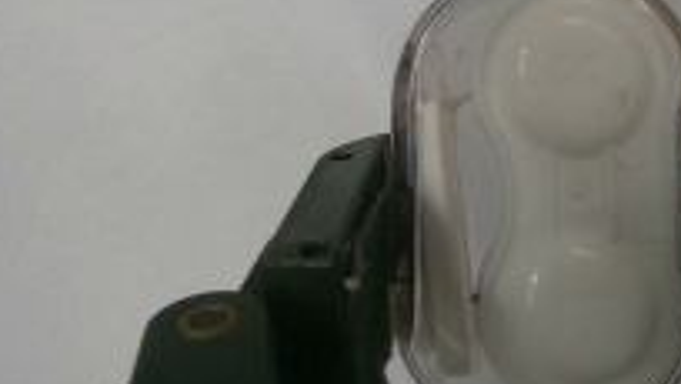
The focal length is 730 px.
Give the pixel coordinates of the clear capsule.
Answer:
[549, 202]

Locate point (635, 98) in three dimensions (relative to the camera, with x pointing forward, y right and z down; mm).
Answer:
(78, 34, -11)

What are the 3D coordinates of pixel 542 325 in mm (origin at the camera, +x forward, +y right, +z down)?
(79, 23, 15)

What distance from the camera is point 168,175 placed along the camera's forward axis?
21.0 centimetres

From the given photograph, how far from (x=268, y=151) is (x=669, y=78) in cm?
14.0

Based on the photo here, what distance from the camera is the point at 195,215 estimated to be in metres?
0.208

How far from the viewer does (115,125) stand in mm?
215

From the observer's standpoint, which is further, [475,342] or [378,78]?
[378,78]

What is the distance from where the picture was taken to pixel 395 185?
0.088 metres

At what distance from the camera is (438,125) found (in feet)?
0.271

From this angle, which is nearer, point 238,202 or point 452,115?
point 452,115

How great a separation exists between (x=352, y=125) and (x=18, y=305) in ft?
0.330

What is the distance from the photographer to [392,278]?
0.281ft

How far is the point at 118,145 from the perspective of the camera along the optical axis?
214 mm

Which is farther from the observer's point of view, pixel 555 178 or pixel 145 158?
pixel 145 158

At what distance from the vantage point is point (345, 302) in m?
0.069

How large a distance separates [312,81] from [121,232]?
0.215 ft
